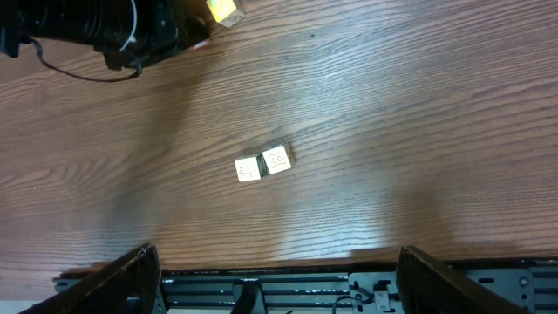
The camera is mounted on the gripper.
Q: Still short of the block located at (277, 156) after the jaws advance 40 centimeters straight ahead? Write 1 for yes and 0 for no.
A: 0
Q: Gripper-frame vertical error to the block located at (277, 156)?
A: down by 7.8 centimeters
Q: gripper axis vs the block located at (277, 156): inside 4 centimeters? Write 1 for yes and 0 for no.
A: 0
